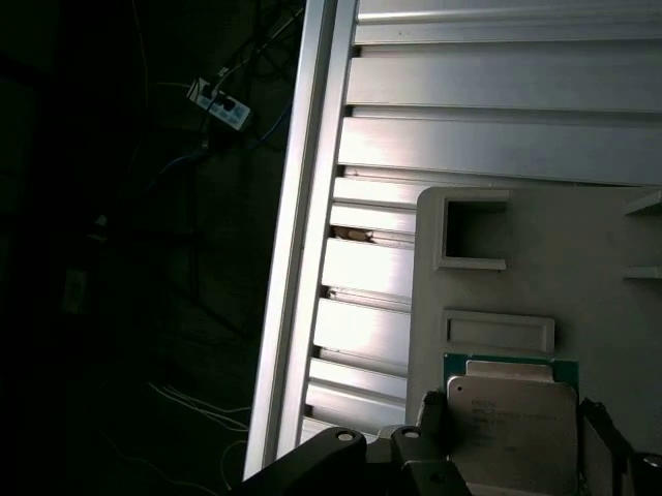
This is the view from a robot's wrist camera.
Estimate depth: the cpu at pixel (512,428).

Looks like 131 mm.

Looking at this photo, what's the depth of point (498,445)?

Maybe 132 mm.

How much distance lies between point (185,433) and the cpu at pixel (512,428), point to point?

I'd say 1226 mm.

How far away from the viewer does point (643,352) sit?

The depth is 161 mm.

